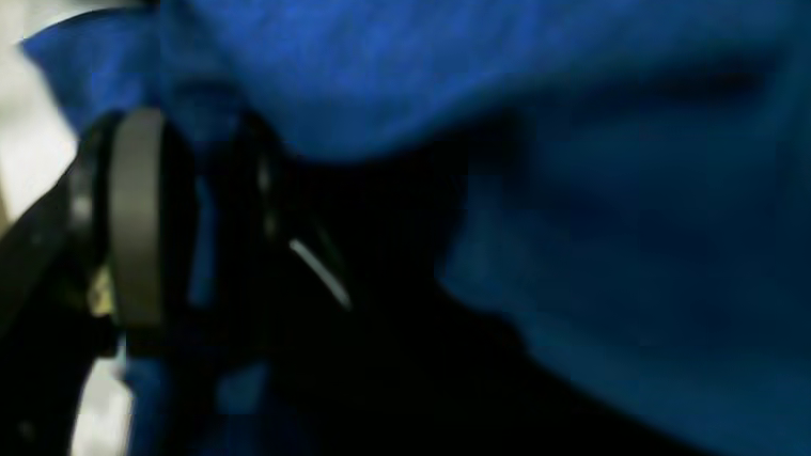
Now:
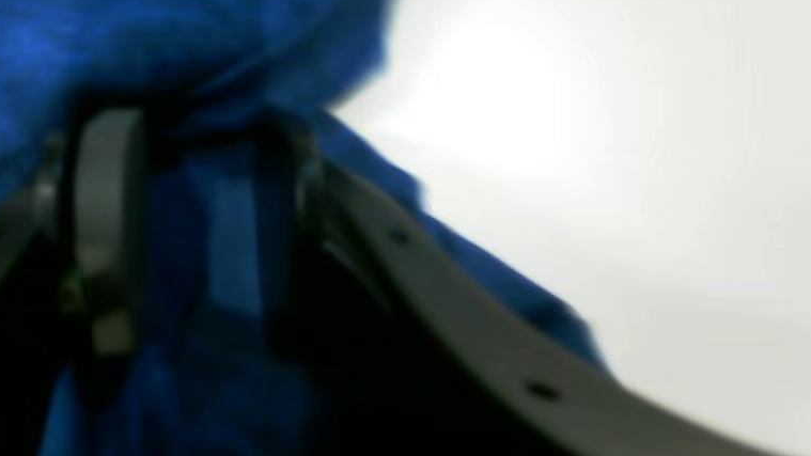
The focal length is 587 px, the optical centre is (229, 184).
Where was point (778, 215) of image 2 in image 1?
out of view
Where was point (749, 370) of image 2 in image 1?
out of view
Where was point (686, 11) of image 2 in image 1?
out of view
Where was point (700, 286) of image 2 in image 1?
out of view
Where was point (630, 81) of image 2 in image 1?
out of view
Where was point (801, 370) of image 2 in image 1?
out of view
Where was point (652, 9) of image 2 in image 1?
out of view
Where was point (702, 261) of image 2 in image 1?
out of view
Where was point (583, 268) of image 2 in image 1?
out of view
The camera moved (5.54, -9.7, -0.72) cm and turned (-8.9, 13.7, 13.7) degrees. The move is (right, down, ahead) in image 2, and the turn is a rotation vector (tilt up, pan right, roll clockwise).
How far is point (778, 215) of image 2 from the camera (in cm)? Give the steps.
In image 1: out of view, so can't triangulate
Depth ≈ 11.2 cm
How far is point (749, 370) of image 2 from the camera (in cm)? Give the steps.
In image 1: out of view, so can't triangulate
Depth ≈ 11.8 cm
